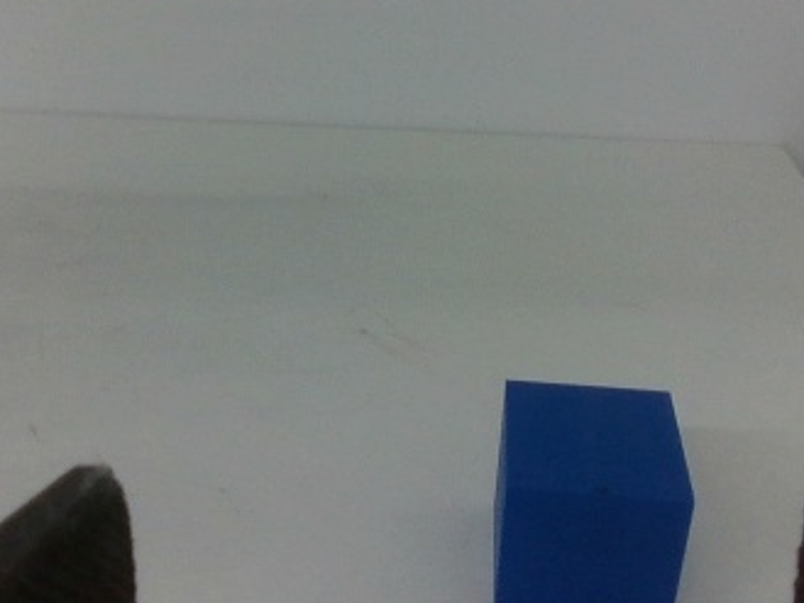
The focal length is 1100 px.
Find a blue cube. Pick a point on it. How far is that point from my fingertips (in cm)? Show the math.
Where the fingertips would meet: at (465, 549), depth ≈ 11.9 cm
Blue cube: at (592, 504), depth ≈ 28.6 cm
Forward = object depth - fingertip depth = 28.6 - 11.9 = 16.7 cm
Right of the fingertips ≈ 4.3 cm
Down from the fingertips ≈ 3.3 cm
Distance = √(forward² + right² + down²) = √(16.7² + 4.3² + 3.3²) = 17.6 cm
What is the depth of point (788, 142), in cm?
64.8
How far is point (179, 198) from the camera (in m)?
0.554
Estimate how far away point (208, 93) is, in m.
0.644
